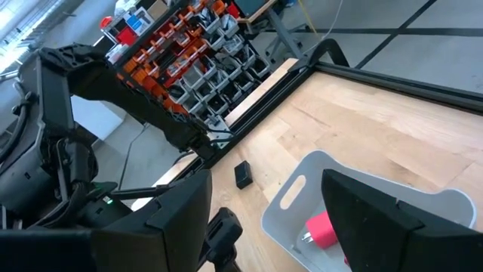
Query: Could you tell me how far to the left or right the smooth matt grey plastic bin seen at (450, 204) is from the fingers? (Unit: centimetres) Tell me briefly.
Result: 18 cm to the right or so.
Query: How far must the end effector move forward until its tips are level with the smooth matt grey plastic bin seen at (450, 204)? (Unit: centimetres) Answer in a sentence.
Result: That'd be 9 cm.
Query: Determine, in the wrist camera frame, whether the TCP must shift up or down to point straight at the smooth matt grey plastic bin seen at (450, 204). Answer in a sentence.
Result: The answer is down.
